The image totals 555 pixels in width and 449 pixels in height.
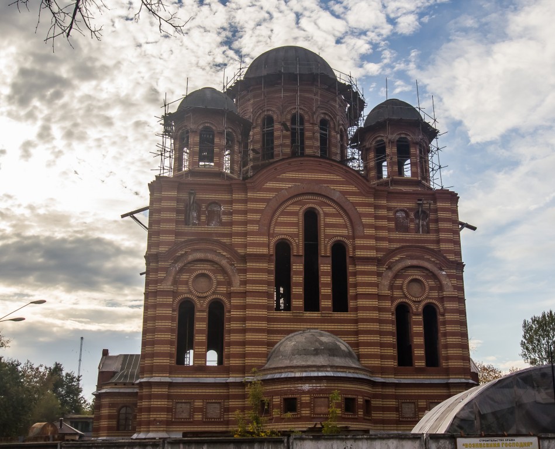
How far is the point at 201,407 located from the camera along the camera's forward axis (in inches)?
1151

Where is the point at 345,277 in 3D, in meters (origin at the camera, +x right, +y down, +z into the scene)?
(3.25, 2.51, 32.03)

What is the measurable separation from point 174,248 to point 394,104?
47.9ft

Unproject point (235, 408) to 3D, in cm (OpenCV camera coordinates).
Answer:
(-180, 796, 2919)

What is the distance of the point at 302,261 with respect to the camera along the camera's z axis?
31766 mm

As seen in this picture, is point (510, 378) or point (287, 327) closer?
point (510, 378)

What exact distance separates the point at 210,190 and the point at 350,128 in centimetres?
1179

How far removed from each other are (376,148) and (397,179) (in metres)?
2.45

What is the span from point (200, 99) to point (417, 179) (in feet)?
39.6

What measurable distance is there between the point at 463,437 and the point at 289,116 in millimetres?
26271

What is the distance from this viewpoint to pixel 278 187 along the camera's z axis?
32.8 metres

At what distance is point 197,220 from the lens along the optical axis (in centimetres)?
3219

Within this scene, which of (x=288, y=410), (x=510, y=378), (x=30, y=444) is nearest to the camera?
(x=30, y=444)

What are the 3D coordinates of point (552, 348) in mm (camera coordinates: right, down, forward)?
(19468, 8742, 47656)

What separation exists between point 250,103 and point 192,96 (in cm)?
471

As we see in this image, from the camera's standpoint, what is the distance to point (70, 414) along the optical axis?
7881 cm

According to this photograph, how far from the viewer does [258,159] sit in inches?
1484

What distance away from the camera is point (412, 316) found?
31594mm

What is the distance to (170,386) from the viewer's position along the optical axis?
29375mm

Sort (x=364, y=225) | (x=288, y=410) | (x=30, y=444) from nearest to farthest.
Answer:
(x=30, y=444), (x=288, y=410), (x=364, y=225)

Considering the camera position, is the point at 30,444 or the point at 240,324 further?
the point at 240,324

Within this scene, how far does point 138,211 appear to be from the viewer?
116ft

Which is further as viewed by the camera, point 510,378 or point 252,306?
point 252,306
